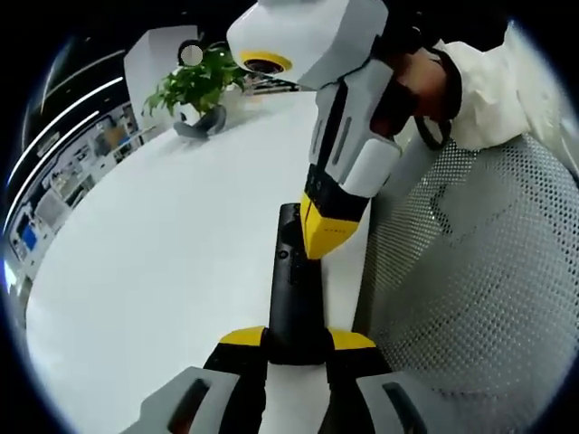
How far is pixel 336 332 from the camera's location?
9.6cm

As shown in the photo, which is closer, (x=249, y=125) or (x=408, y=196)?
(x=408, y=196)

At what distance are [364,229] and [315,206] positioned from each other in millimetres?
89

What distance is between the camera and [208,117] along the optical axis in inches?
18.92

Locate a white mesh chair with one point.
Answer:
[470, 298]

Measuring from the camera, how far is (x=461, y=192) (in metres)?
0.111

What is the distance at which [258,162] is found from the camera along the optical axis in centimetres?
31.1

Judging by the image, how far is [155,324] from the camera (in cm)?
12.9

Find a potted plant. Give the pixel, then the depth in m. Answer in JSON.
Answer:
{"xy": [201, 89], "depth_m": 0.408}

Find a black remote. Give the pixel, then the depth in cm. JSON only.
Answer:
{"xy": [293, 289], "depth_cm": 12.5}

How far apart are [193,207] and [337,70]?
0.801 ft

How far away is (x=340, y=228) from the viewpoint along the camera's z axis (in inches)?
4.49

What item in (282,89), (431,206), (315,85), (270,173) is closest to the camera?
(315,85)

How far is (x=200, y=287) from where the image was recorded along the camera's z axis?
0.158 metres

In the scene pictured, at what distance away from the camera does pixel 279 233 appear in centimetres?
15.5

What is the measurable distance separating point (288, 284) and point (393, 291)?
0.288 feet

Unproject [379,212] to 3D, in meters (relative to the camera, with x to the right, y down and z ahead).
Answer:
(0.091, -0.022, 0.203)

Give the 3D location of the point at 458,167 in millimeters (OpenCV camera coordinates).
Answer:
(138, -55, 116)

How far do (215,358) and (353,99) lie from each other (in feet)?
0.458

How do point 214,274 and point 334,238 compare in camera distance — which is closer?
point 334,238
